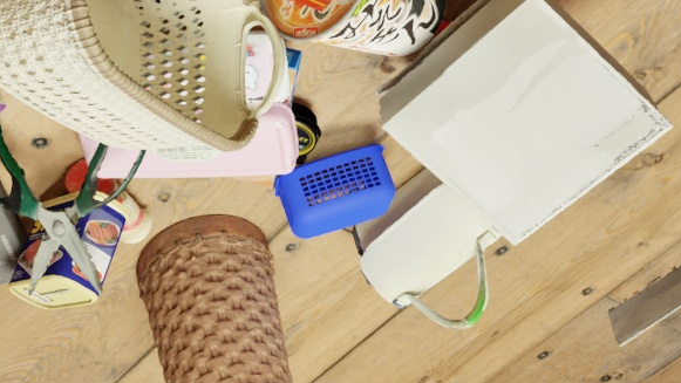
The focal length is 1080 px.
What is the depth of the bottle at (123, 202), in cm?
107.4
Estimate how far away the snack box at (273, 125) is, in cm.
100.4
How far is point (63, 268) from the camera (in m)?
1.00
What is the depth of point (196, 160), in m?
0.94
